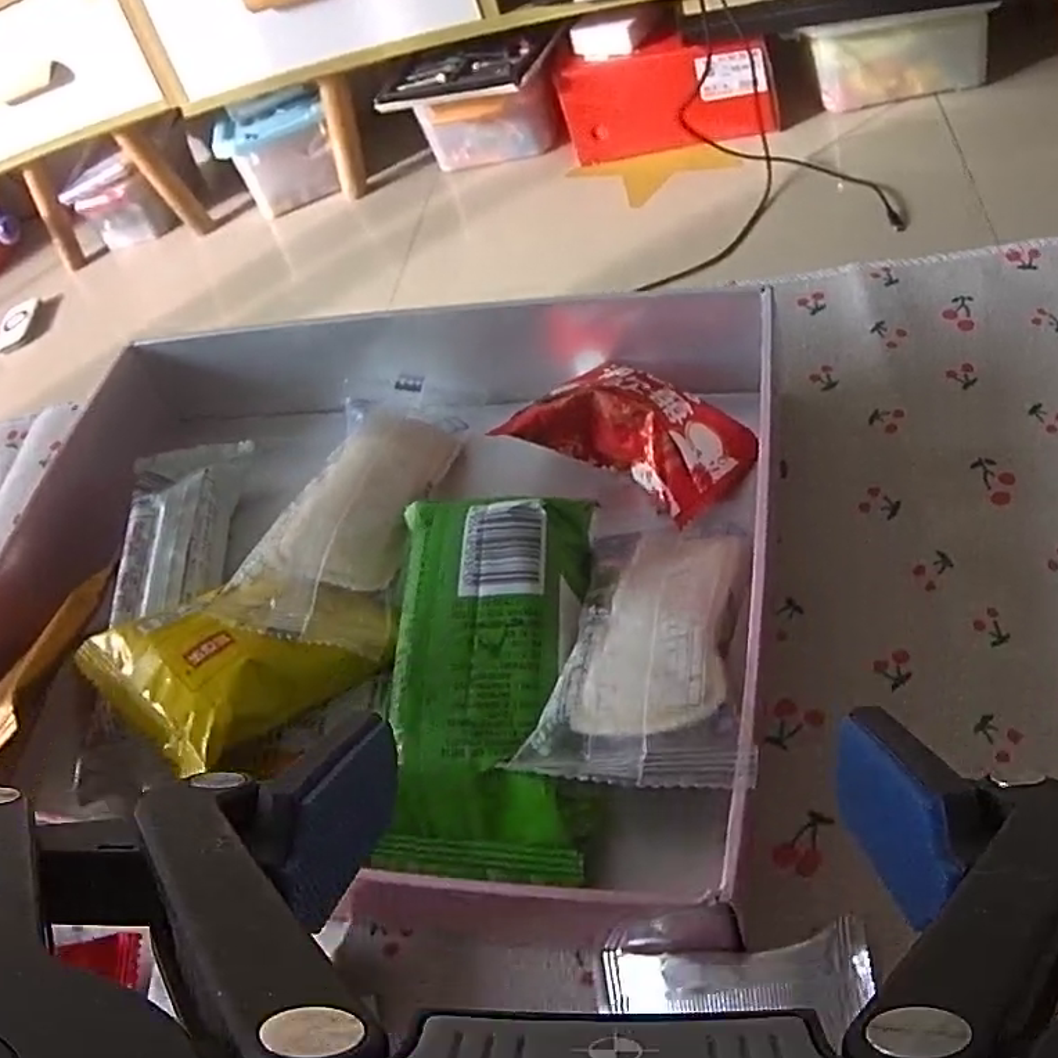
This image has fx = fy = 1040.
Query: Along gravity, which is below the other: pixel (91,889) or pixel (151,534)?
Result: It's pixel (151,534).
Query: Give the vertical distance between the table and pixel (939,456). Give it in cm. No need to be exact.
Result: It's 0 cm up.
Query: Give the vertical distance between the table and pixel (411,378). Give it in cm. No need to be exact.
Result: It's 2 cm up.
